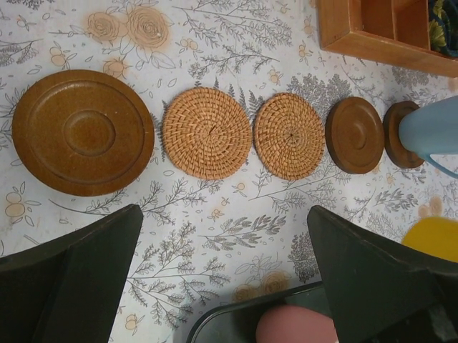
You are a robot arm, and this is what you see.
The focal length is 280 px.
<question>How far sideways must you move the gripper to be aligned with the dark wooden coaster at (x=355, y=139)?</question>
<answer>Right: 17.9 centimeters.</answer>
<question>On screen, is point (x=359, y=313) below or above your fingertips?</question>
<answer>Below.</answer>
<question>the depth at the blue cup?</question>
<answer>38.5 centimeters.</answer>
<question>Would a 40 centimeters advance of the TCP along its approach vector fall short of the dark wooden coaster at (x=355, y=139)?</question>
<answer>No.</answer>
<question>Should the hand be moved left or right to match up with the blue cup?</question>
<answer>Right.</answer>
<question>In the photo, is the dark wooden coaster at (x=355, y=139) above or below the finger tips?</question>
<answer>Above.</answer>
